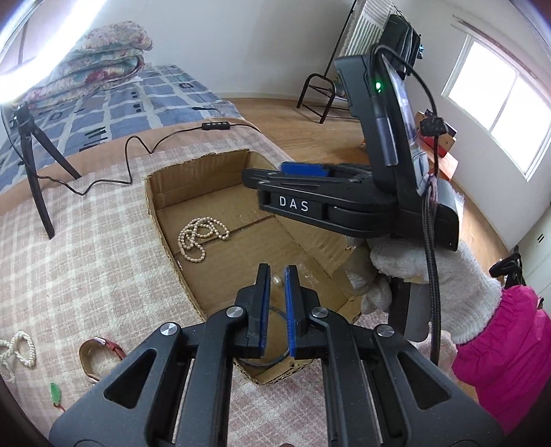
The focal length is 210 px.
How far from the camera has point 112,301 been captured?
0.554ft

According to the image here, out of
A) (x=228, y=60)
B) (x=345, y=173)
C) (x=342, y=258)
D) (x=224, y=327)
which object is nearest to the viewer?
(x=224, y=327)

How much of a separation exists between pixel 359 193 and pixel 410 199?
0.027 metres

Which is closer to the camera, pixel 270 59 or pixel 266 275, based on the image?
pixel 266 275

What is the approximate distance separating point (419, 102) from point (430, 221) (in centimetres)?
316.1

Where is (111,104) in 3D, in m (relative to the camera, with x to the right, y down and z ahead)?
(-0.577, -0.396, 0.497)

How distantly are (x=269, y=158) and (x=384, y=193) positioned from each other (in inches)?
13.60

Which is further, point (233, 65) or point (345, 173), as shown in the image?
point (233, 65)

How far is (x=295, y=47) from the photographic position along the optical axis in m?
1.423

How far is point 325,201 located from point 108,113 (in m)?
0.729

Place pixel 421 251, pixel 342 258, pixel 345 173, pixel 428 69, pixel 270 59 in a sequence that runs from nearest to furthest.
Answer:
pixel 421 251 → pixel 345 173 → pixel 342 258 → pixel 270 59 → pixel 428 69

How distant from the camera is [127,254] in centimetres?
21.2

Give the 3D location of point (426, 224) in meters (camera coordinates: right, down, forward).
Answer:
(0.072, 0.004, 0.083)

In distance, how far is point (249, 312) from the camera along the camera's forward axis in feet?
0.257

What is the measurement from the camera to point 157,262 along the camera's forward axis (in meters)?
0.220

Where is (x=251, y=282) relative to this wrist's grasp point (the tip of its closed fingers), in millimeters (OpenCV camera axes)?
(-28, 41, 105)

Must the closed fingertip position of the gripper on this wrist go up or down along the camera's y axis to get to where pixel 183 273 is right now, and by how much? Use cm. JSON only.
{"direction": "down", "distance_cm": 2.9}

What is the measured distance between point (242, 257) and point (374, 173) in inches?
7.56

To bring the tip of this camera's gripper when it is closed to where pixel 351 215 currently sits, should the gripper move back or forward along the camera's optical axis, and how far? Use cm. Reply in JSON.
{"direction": "back", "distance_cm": 3.3}

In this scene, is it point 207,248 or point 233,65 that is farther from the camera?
point 233,65

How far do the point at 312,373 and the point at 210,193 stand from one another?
0.278 meters

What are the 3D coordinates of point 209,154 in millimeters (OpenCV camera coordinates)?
(-91, -85, 272)

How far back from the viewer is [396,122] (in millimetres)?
84

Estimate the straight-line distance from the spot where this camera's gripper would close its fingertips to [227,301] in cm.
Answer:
11.1

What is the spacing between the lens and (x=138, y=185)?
28.7 cm

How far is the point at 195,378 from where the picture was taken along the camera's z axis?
0.043 m

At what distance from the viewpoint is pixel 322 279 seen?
0.258 metres
